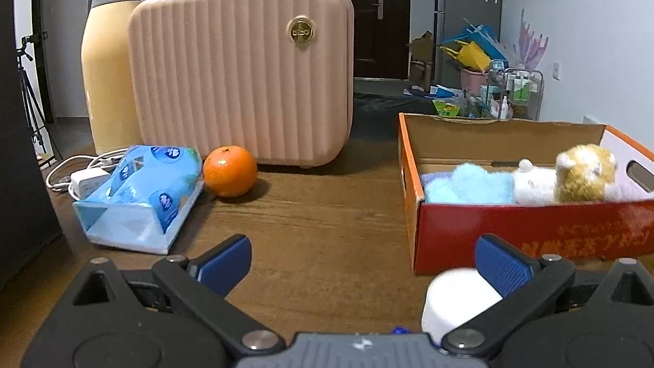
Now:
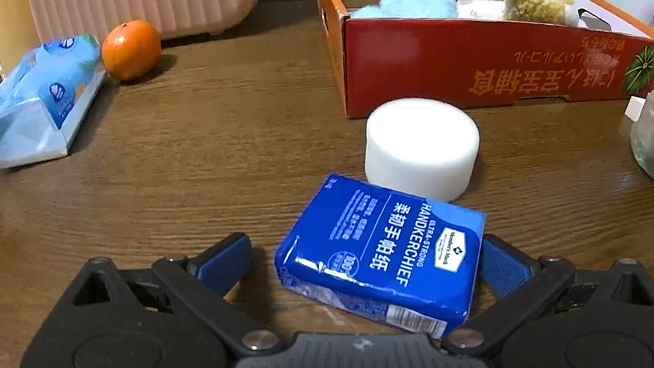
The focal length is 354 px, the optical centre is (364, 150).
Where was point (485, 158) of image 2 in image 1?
hidden
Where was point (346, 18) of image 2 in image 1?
[422, 201]
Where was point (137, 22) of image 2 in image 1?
[238, 149]
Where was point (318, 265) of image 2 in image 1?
out of view
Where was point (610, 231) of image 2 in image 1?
out of view
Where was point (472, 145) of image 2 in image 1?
hidden
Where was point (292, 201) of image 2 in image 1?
hidden
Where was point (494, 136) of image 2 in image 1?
hidden
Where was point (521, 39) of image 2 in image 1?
[564, 217]
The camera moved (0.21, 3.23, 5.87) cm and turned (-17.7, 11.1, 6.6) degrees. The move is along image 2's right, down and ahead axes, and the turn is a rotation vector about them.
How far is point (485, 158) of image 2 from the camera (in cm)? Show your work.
Match in image 1: hidden, so can't triangulate
Depth: about 21.0 cm
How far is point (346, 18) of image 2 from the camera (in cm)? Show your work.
Match in image 1: (422, 201)
Lens distortion: too large to triangulate
Depth: about 19.3 cm
